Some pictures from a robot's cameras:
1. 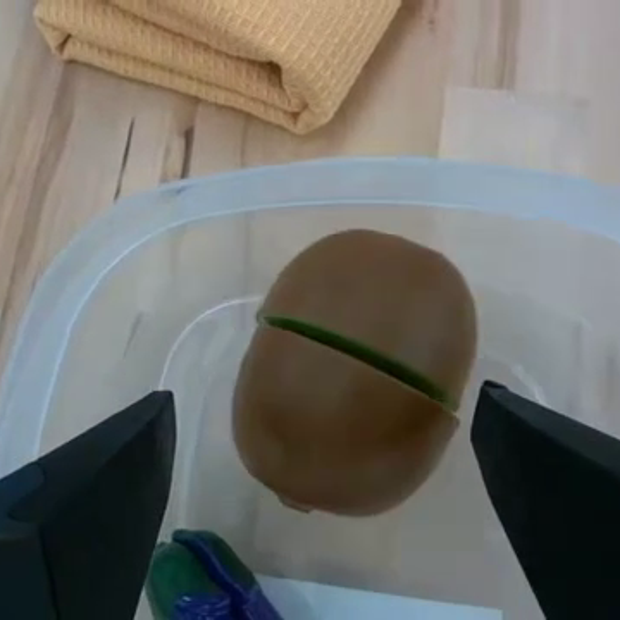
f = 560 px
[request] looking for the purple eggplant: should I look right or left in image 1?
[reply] left
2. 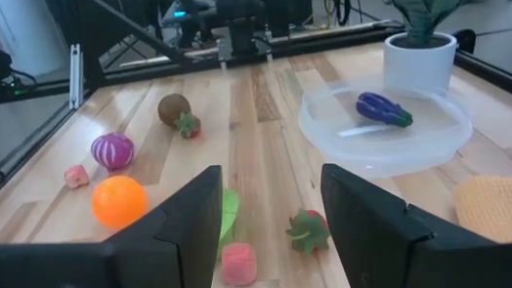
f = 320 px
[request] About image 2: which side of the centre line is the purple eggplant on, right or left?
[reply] right
